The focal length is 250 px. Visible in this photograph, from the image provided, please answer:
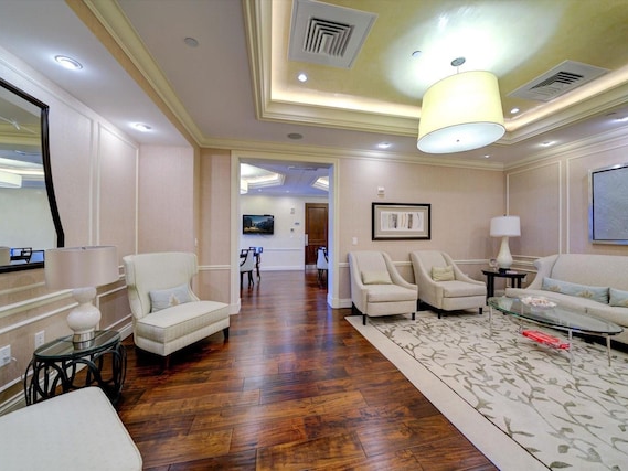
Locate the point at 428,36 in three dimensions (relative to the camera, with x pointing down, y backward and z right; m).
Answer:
(-1.65, -2.02, 0.96)

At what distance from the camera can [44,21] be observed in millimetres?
1450

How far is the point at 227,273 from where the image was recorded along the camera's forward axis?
12.5 ft

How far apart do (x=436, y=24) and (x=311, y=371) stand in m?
3.05

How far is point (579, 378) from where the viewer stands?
1.95m

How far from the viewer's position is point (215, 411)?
176cm

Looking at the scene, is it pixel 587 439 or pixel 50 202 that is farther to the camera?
pixel 50 202

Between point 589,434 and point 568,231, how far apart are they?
3.36 metres

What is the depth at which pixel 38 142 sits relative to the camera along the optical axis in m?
1.90

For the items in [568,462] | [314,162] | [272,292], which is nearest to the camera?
[568,462]

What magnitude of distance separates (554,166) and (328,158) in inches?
143

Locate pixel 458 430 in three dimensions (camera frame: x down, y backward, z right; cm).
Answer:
(123, -151, 91)

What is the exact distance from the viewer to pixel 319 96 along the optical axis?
9.90ft

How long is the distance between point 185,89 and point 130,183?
4.68 ft

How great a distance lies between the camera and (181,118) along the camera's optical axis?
288cm

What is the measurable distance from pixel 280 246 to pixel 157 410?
22.0ft

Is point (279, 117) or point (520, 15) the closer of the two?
point (520, 15)

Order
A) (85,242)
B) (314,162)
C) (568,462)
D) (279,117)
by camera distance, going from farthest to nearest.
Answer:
(314,162), (279,117), (85,242), (568,462)

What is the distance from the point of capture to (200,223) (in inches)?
146

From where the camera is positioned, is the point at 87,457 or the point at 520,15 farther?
the point at 520,15

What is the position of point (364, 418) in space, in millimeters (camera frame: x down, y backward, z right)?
(1227, -1647, 345)

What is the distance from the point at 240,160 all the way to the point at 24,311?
2801 mm

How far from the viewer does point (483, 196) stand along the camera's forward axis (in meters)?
4.59
